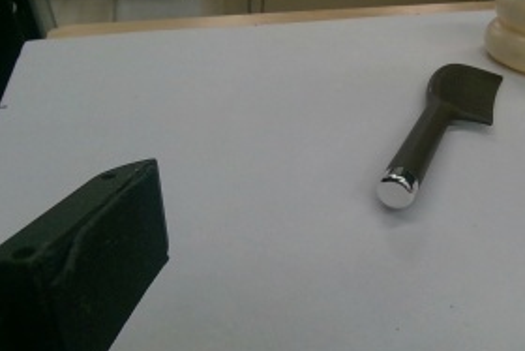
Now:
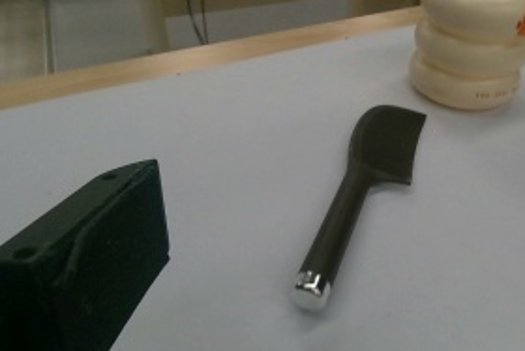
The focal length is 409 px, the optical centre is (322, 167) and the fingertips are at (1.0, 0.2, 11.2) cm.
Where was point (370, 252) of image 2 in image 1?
[452, 174]
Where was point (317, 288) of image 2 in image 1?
[407, 182]
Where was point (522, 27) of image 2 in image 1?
out of view
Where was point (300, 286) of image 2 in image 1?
[389, 178]
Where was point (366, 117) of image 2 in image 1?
[442, 70]
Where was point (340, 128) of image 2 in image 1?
[414, 79]
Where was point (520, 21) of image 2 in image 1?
out of view
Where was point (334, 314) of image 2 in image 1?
[419, 218]
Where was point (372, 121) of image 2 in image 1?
[449, 71]
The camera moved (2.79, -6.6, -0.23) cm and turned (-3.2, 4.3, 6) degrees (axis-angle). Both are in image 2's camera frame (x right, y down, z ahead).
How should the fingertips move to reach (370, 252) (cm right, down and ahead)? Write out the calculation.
Match in image 1: (452, 174)
Lens distortion: small
Corrected for the turn = (452, 174) rotated by (3.2, -4.3, -6) degrees = (418, 139)
Disparity in y = 139 - 252 = -113 px
Pixels from centre = 139 - 167 = -28 px
Depth = (focal length * move down - pixels from centre * move ahead) / disparity = (409 * (-6.6) - (-28) * (-0.23)) / (-113) = (-2699.4 - 6.44) / (-113) = -2705.84 / (-113) = 23.9 cm
Right of the camera = (x - centre x) * depth / focal length = (370 - 322) * 23.9 / 409 = 2.8 cm
Down from the camera = (y - centre y) * depth / focal length = (252 - 167) * 23.9 / 409 = 5.0 cm
From the fingertips = (right, down, depth) - fingertips = (2.8, 5.0, 23.9) - (1.0, 0.2, 11.2) = (1.8, 4.8, 12.7) cm
Between the fingers? no
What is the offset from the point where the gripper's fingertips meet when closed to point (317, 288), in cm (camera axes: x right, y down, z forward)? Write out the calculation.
Match in image 1: (407, 182)
Lens distortion: small
Corrected for the turn = (407, 182) rotated by (3.2, -4.3, -6) degrees = (375, 152)
Disparity in y = 152 - 288 = -136 px
Pixels from centre = 152 - 167 = -15 px
Depth = (focal length * move down - pixels from centre * move ahead) / disparity = (409 * (-6.6) - (-15) * (-0.23)) / (-136) = (-2699.4 - 3.45) / (-136) = -2702.85 / (-136) = 19.9 cm
Right of the camera = (x - centre x) * depth / focal length = (317 - 322) * 19.9 / 409 = -0.2 cm
Down from the camera = (y - centre y) * depth / focal length = (288 - 167) * 19.9 / 409 = 5.9 cm
From the fingertips = (right, down, depth) - fingertips = (-0.2, 5.9, 19.9) - (1.0, 0.2, 11.2) = (-1.2, 5.7, 8.7) cm
Between the fingers? no
